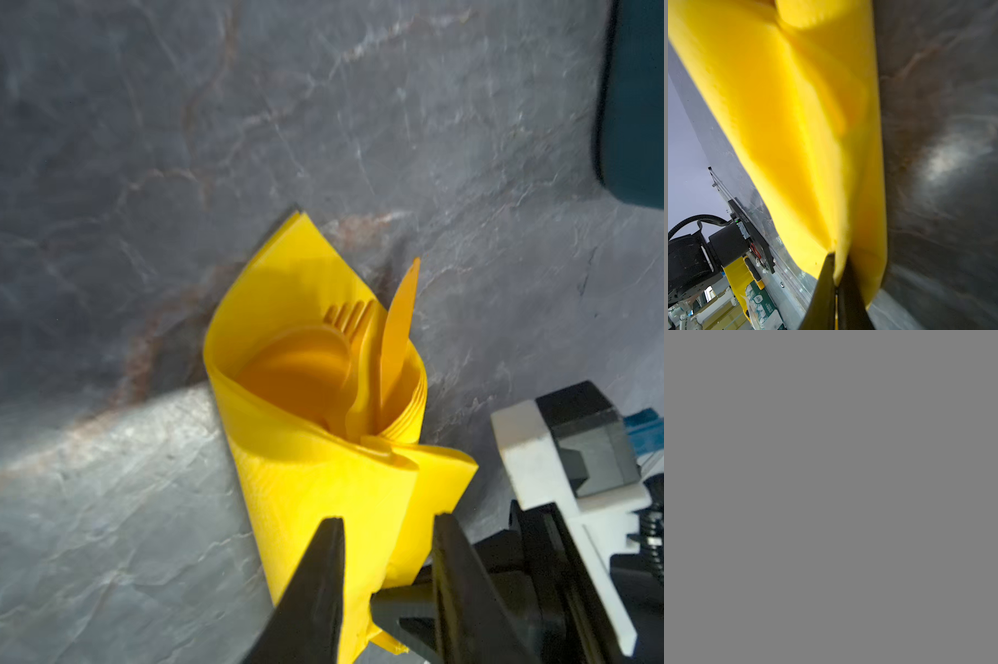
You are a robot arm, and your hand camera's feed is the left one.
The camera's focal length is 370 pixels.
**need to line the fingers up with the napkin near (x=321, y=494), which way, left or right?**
Left

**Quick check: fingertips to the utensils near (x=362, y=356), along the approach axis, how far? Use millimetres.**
61 millimetres

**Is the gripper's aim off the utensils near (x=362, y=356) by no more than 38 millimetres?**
Yes

